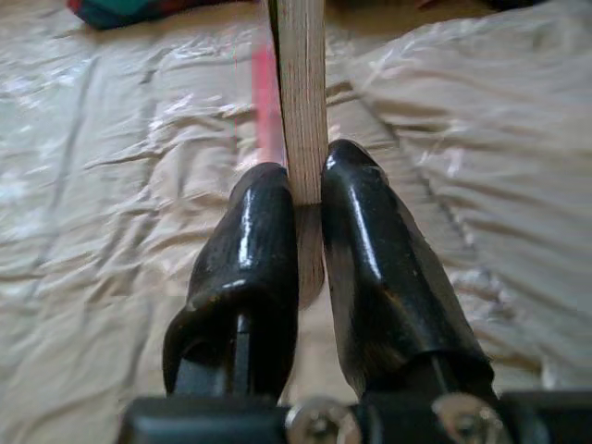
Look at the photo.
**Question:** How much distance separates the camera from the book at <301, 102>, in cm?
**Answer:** 8.1

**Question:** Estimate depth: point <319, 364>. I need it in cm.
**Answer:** 38.6

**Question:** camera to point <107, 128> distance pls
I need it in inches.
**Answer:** 27.3

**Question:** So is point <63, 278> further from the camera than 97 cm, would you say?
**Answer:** No.

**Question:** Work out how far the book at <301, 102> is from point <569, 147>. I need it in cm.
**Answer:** 44.2

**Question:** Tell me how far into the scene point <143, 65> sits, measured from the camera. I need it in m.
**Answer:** 0.817

